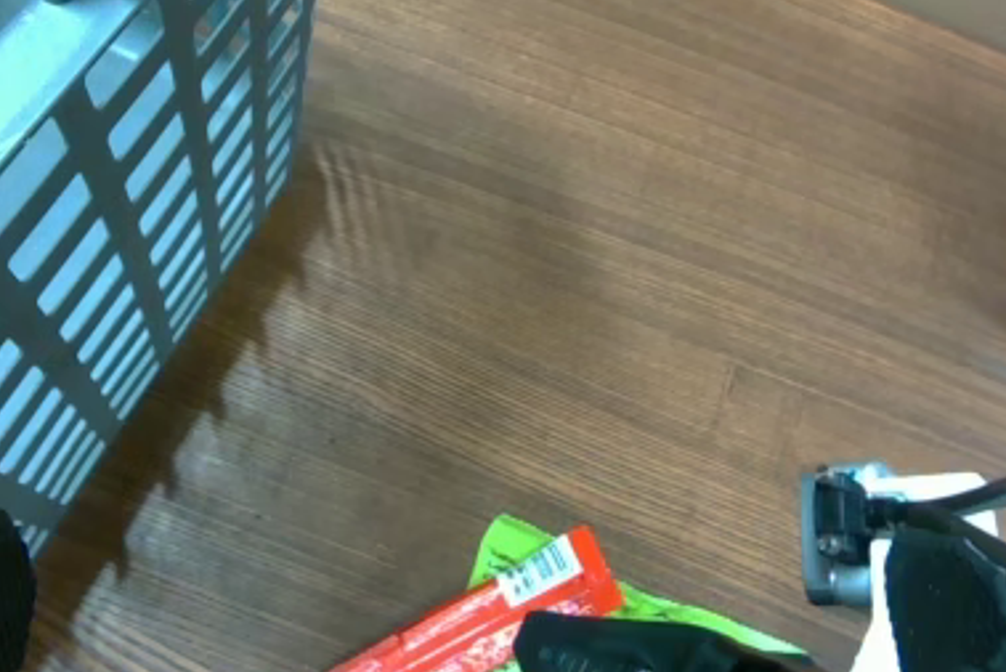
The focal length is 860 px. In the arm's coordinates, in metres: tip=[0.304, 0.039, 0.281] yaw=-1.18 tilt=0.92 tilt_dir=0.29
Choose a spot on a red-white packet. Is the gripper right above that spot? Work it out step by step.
Red-white packet: at (452, 646)
Spot straight below the gripper: (370, 643)
Error right in the picture: about 0.031 m
Error up in the picture: about -0.001 m
Picture right, in the arm's axes = (cos(yaw), sin(yaw)) = (cos(-1.18), sin(-1.18)) = (0.381, -0.925)
Picture up, in the arm's axes = (-sin(yaw), cos(yaw)) = (0.925, 0.381)
Move = error right * picture right + error up * picture up = 0.031 * (0.381, -0.925) + (-0.001) * (0.925, 0.381) = (0.011, -0.029) m
Goal = tip + move = (0.304, 0.039) + (0.011, -0.029) = (0.315, 0.010) m
Distance to move = sqrt(0.011^2 + (-0.029)^2) = 0.031 m
Lined up (within 0.02 m)? 0.031 >= 0.02, so no
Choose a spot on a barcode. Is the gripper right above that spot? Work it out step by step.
Barcode: at (548, 569)
Spot straight below the gripper: (370, 643)
Error right in the picture: about 0.068 m
Error up in the picture: about 0.027 m
Picture right, in the arm's axes = (cos(yaw), sin(yaw)) = (cos(-1.18), sin(-1.18)) = (0.381, -0.925)
Picture up, in the arm's axes = (-sin(yaw), cos(yaw)) = (0.925, 0.381)
Move = error right * picture right + error up * picture up = 0.068 * (0.381, -0.925) + 0.027 * (0.925, 0.381) = (0.051, -0.053) m
Goal = tip + move = (0.304, 0.039) + (0.051, -0.053) = (0.355, -0.014) m
Distance to move = sqrt(0.051^2 + (-0.053)^2) = 0.074 m
Lined up (within 0.02 m)? 0.074 >= 0.02, so no
